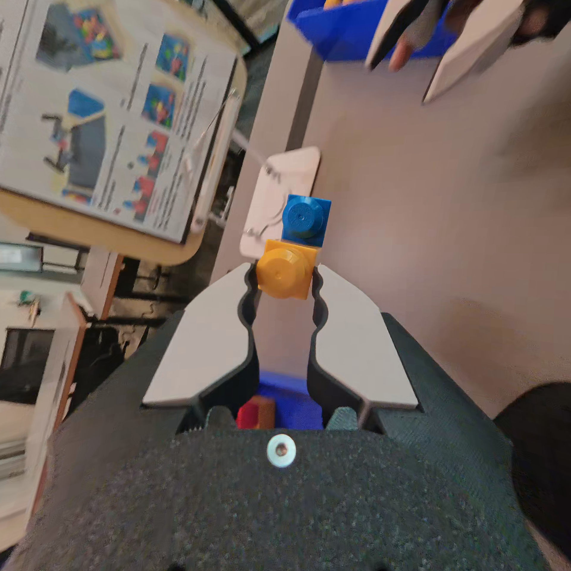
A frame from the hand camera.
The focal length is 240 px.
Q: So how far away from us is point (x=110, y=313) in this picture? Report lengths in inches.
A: Around 140.4 inches
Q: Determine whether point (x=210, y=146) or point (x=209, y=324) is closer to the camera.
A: Point (x=209, y=324)
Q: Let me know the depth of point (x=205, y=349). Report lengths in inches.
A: Around 3.0 inches
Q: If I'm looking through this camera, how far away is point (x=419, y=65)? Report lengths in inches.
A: Around 13.8 inches
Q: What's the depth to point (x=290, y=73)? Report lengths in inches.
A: Around 21.4 inches
